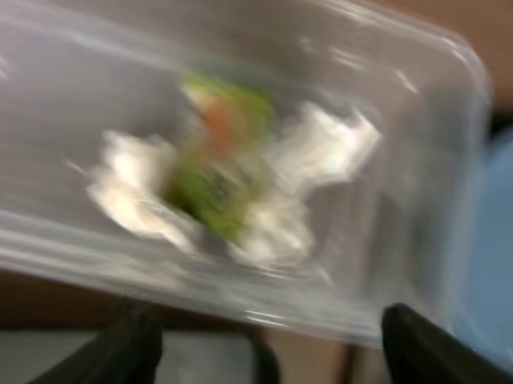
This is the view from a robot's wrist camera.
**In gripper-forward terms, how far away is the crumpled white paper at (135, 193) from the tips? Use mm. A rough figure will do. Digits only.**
106

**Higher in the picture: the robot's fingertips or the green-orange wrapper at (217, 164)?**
the green-orange wrapper at (217, 164)

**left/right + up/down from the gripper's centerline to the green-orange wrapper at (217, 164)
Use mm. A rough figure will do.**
left 27, then up 4

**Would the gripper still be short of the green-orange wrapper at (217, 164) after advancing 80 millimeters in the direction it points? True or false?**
true

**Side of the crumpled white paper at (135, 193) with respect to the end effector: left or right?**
left

